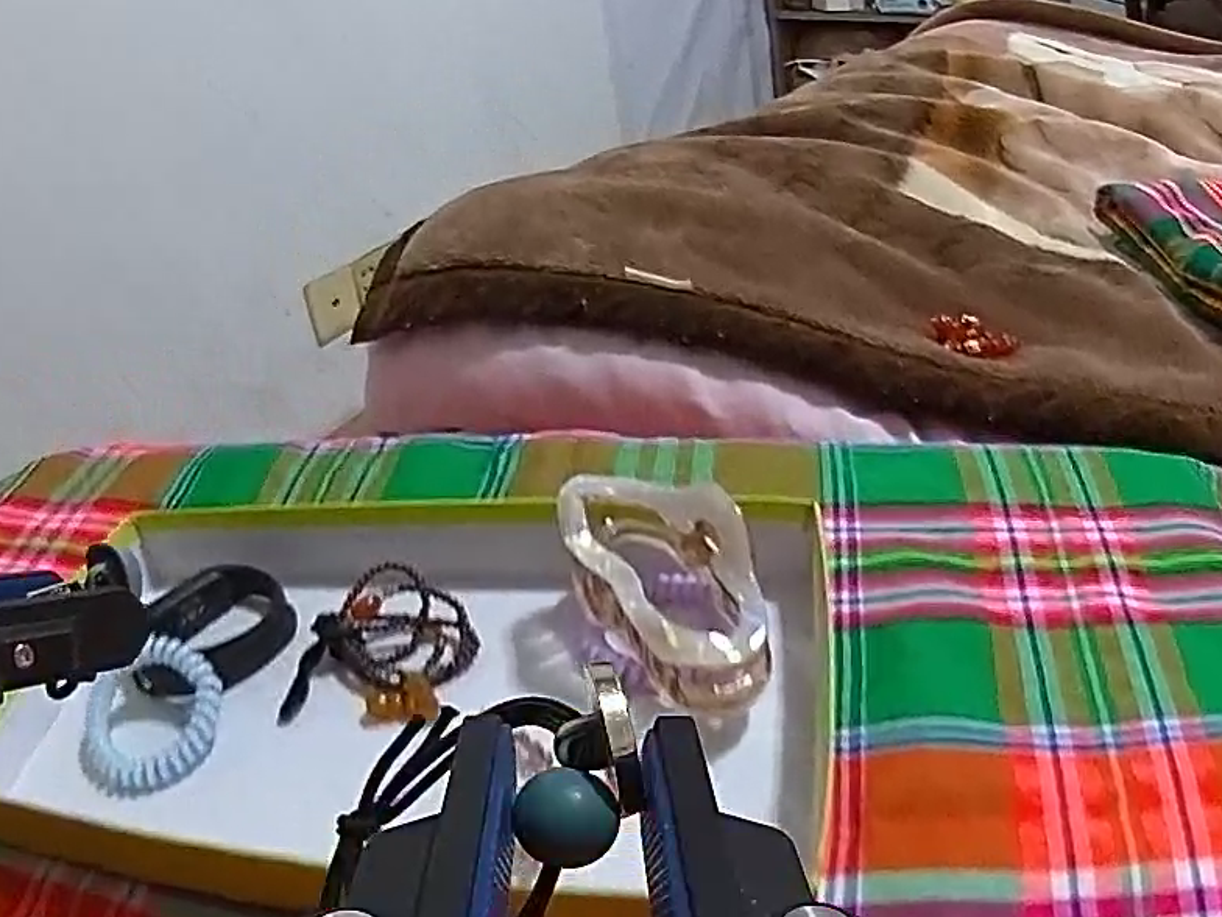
depth reading for the teal bead at (561, 814) = 112 mm
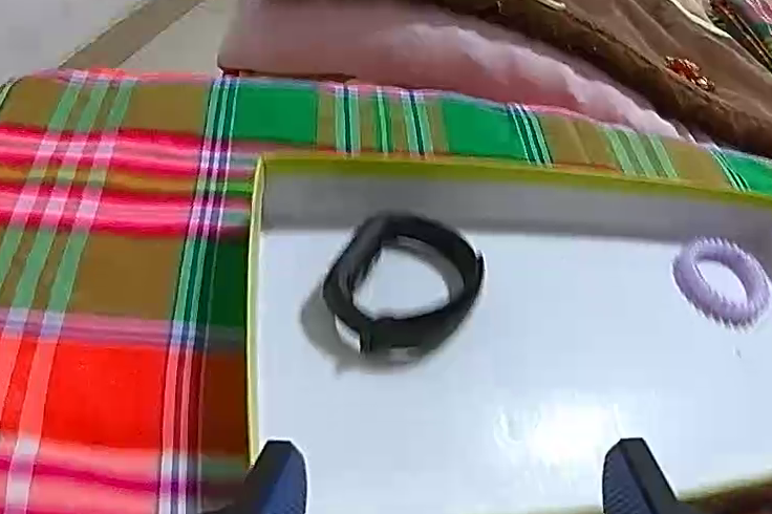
depth reading for the black wristband at (393, 328) = 226 mm
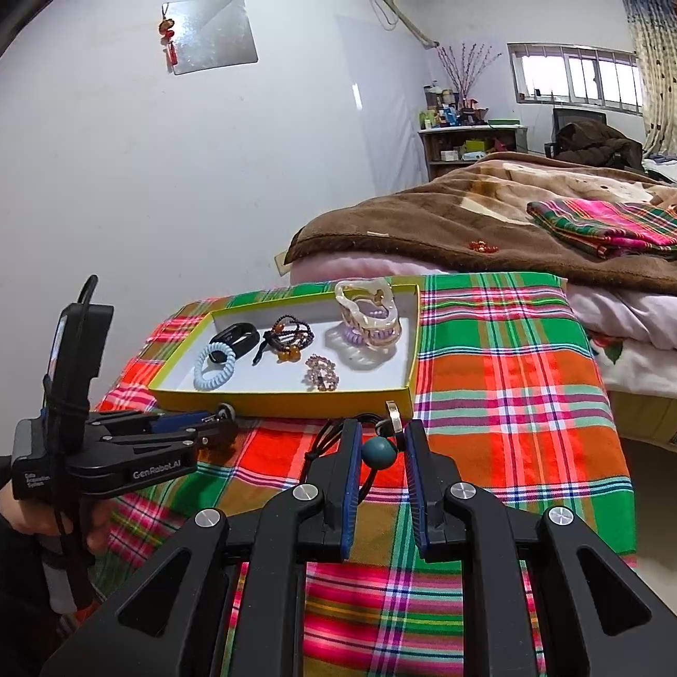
depth reading for the teal bead at (377, 452) = 113 mm
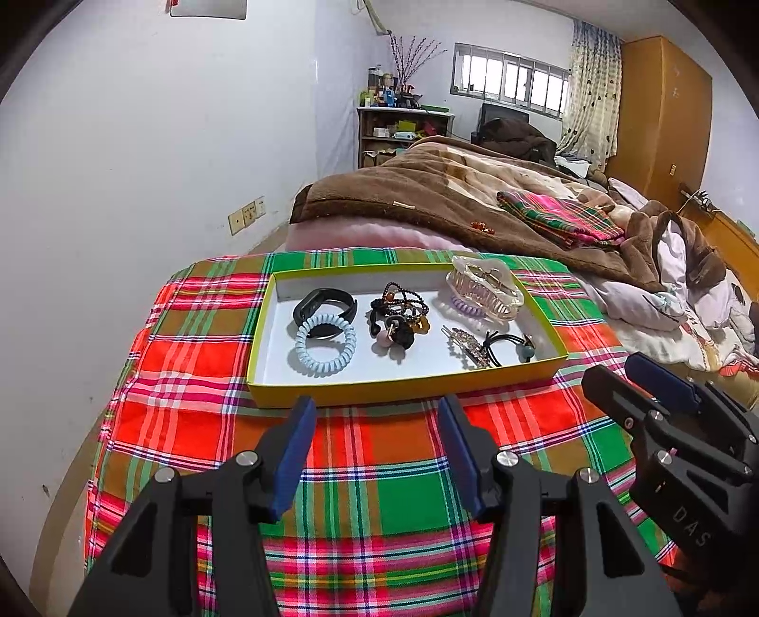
depth reading for the black wristband at (317, 296) = 301 mm
